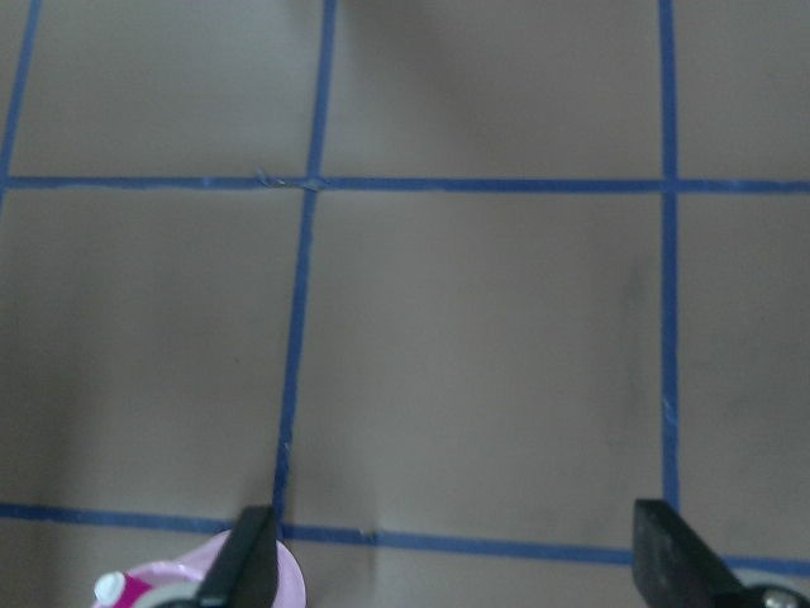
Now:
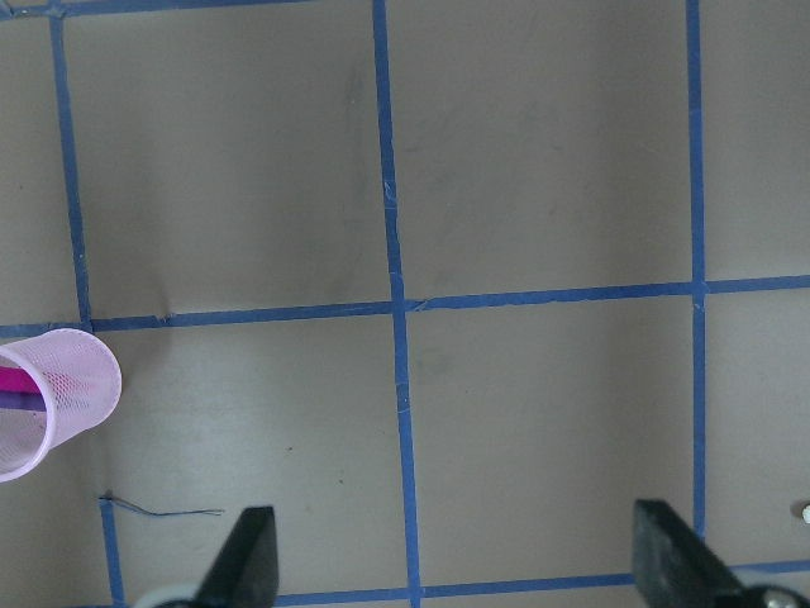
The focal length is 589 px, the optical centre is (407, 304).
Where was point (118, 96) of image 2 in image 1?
[361, 273]
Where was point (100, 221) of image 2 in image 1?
[316, 407]
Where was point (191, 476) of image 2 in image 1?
out of view
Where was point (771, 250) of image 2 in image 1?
out of view
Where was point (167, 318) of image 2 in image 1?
[374, 535]
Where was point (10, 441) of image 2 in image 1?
out of view
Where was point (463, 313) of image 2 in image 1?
hidden
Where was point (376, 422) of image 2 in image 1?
out of view
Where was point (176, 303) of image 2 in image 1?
[387, 518]
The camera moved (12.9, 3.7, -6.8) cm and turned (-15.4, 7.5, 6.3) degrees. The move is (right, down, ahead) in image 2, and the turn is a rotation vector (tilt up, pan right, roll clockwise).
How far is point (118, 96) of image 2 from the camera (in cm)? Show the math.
Same point in image 1: (361, 273)
Lens distortion: small
Without the rotation = (361, 273) rotated by (15.4, -7.5, -6.3) degrees = (265, 116)
Shift in x = 265 - 118 = 147 px
Pixels from centre = 265 - 407 = -142 px
Depth = (focal length * move right - pixels from centre * move ahead) / shift = (589 * 12.9 - (-142) * (-6.8)) / 147 = (7598.1 - 965.6) / 147 = 6632.5 / 147 = 45.1 cm
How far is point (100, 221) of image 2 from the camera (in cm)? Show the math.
Same point in image 1: (316, 407)
Lens distortion: small
Without the rotation = (316, 407) rotated by (15.4, -7.5, -6.3) degrees = (240, 262)
Shift in x = 240 - 100 = 140 px
Pixels from centre = 240 - 407 = -167 px
Depth = (focal length * move right - pixels from centre * move ahead) / shift = (589 * 12.9 - (-167) * (-6.8)) / 140 = (7598.1 - 1135.6) / 140 = 6462.5 / 140 = 46.2 cm
